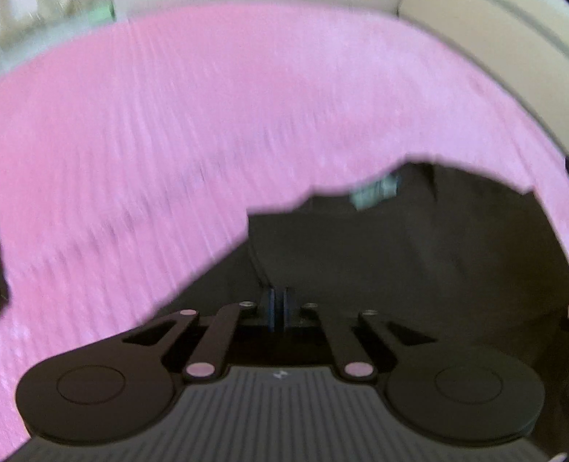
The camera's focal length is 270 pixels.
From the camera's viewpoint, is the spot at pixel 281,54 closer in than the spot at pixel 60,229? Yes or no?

no

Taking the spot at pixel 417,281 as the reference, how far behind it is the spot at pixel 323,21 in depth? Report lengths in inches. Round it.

around 14 inches

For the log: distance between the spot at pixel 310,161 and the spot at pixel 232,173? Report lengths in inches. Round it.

around 3 inches

